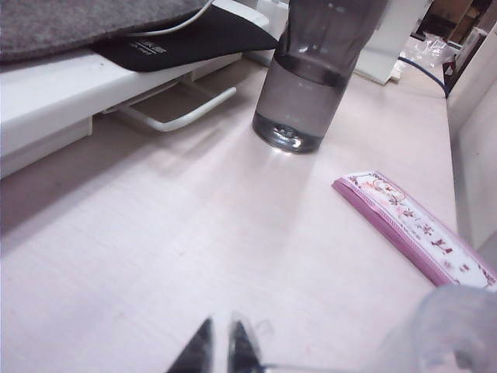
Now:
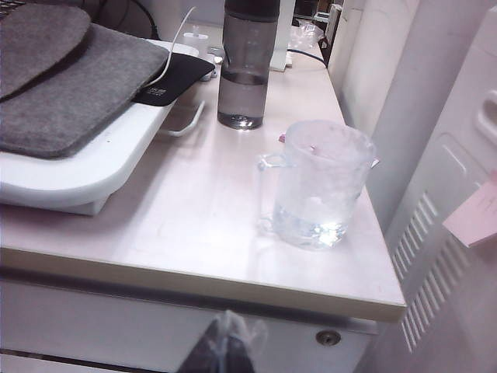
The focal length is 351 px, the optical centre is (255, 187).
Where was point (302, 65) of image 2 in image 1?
[413, 85]
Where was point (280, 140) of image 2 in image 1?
[334, 186]
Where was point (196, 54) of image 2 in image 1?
[264, 24]
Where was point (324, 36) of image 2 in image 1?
[452, 60]
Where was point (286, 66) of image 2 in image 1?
[391, 80]
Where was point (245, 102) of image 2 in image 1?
[299, 108]
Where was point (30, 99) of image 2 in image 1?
out of view
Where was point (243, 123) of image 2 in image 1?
[286, 141]
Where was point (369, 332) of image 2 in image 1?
out of view
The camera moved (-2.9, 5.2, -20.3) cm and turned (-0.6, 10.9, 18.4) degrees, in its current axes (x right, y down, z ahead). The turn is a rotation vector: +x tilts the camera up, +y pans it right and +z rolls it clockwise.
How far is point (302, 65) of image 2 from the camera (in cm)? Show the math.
In image 1: (413, 85)
Lens distortion: small
Corrected for the turn = (413, 85) rotated by (0.6, -10.9, -18.4) degrees = (302, 55)
Disparity in y = 55 - 65 = -10 px
Pixels from centre = 55 - 187 = -132 px
Depth = (focal length * move down - pixels from centre * move ahead) / disparity = (351 * 5.2 - (-132) * (-20.3)) / (-10) = (1825.2 - 2679.6) / (-10) = -854.4 / (-10) = 85.4 cm
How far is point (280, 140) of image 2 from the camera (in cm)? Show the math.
In image 1: (334, 186)
Lens distortion: small
Corrected for the turn = (334, 186) rotated by (0.6, -10.9, -18.4) degrees = (262, 169)
Disparity in y = 169 - 140 = 29 px
Pixels from centre = 169 - 187 = -18 px
Depth = (focal length * move down - pixels from centre * move ahead) / disparity = (351 * 5.2 - (-18) * (-20.3)) / 29 = (1825.2 - 365.4) / 29 = 1459.8 / 29 = 50.3 cm
